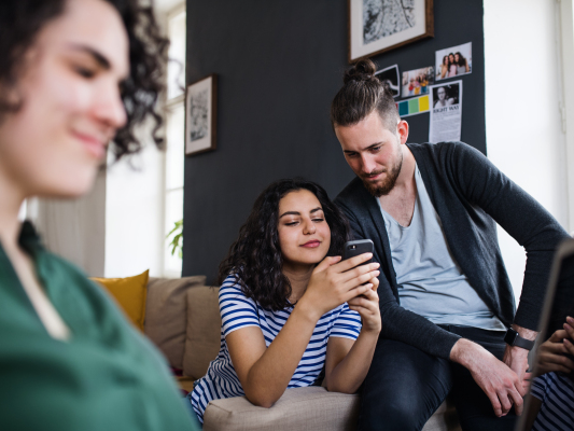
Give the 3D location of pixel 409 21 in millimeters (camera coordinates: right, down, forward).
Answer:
(516, -817, 2059)

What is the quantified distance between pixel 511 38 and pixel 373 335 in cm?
132

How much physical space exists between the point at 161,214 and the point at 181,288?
6.16 ft

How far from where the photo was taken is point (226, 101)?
129 inches

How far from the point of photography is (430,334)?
4.72 feet

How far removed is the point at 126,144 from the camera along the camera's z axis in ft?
2.09

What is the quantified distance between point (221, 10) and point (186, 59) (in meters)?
0.53

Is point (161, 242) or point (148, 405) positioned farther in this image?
point (161, 242)

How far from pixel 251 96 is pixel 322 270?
1977 mm

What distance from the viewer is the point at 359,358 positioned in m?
1.38

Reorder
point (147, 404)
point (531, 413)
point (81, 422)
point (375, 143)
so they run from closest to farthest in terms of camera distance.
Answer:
1. point (81, 422)
2. point (147, 404)
3. point (531, 413)
4. point (375, 143)

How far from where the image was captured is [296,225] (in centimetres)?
157

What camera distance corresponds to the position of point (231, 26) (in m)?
3.27

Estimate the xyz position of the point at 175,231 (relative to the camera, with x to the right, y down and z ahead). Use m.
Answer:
(-0.99, 0.14, 4.35)

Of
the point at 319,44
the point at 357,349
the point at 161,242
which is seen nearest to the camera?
the point at 357,349

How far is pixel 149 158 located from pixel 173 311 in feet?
6.97

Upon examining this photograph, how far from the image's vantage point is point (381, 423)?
123 centimetres

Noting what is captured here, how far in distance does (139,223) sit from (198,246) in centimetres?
147

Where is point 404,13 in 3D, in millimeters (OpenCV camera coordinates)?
(498, -857, 2081)

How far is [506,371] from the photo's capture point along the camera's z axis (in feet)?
4.34

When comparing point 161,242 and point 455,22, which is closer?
point 455,22

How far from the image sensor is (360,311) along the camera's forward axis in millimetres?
1354
